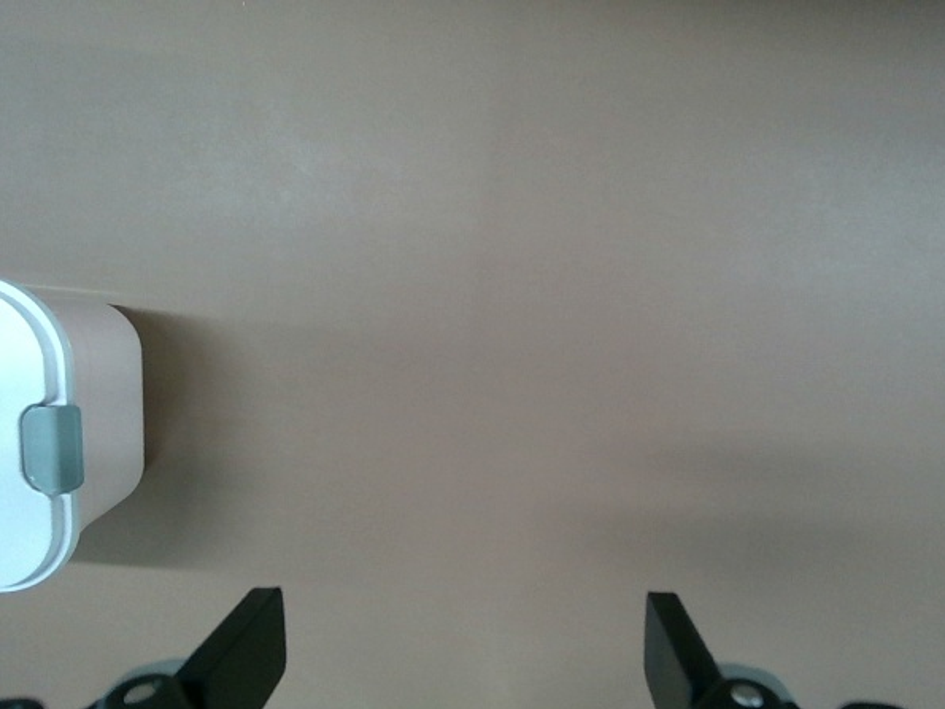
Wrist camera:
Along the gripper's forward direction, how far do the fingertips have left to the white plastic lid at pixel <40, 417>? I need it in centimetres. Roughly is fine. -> I'd say 27 cm.
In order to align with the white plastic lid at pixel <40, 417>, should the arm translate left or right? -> Left, that's it.
